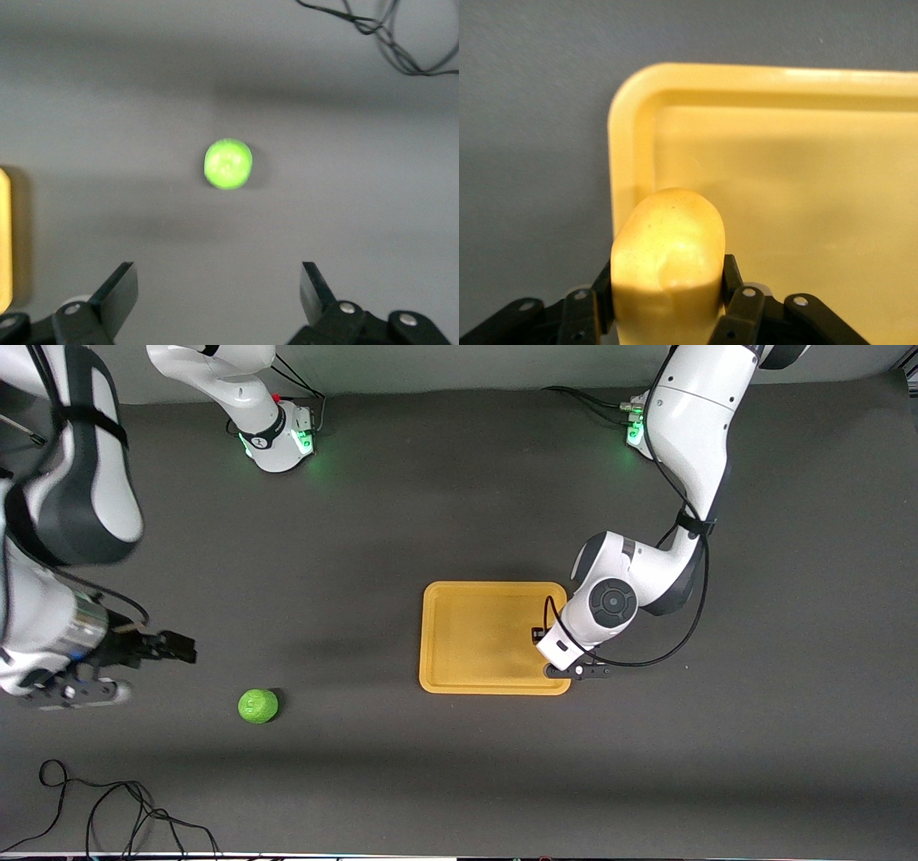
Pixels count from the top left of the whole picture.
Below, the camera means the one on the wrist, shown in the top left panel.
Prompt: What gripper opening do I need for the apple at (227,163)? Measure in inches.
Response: 2.7

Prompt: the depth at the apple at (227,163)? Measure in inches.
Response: 15.0

